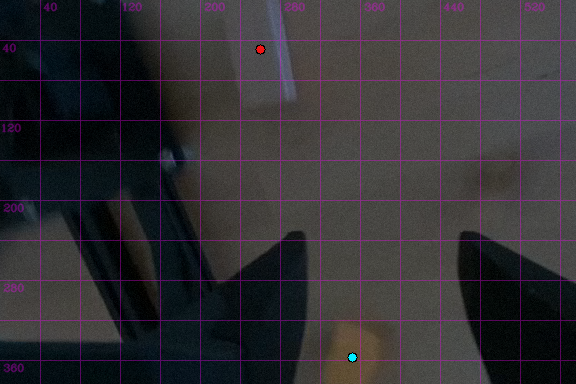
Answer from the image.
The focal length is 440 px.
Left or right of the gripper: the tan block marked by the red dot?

Left

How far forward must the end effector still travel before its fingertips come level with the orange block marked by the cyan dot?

Roughly 151 mm

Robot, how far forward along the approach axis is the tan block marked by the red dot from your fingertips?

Roughly 189 mm

